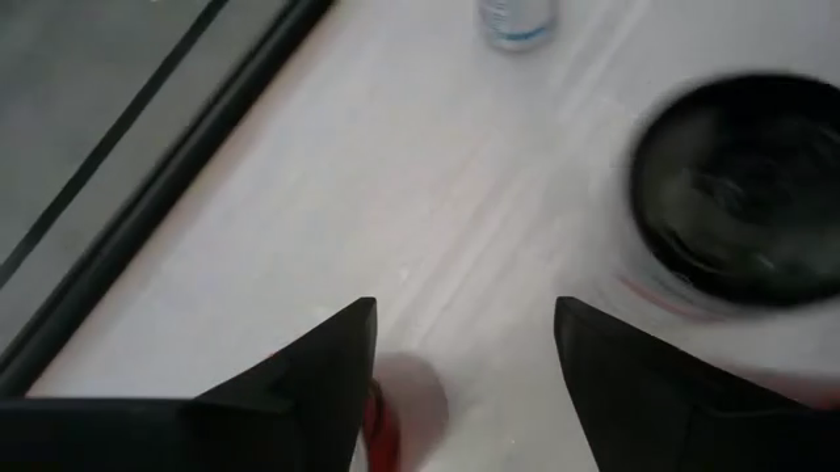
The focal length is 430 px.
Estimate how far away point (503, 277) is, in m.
0.253
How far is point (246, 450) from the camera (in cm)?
4.5
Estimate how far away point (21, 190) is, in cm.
163.3
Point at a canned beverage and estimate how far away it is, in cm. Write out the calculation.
Location: (517, 32)
Opposite edges: (482, 25), (554, 25)
Size in pixels = 554 - 482 = 72 px
Actual size ≈ 4.5 cm
Distance from the camera = focal length · actual size / size in pixels = 430 · 4.5 / 72 = 26.9 cm
